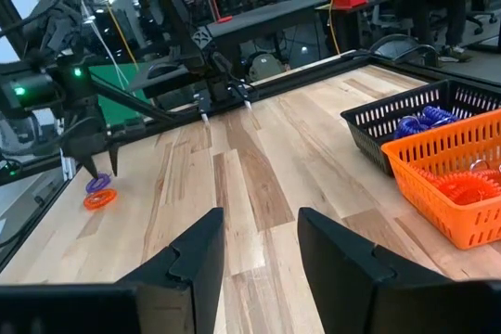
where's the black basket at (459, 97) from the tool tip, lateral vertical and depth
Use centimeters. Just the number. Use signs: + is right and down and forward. 27.3, -0.6, 29.4
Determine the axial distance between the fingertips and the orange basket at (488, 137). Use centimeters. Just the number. 20.0
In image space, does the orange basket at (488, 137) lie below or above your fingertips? above
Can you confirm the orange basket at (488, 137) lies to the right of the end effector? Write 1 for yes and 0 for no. 1
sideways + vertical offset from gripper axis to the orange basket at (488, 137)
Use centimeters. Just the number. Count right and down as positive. 24.4, 2.2
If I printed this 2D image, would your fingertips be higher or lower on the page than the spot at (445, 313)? higher
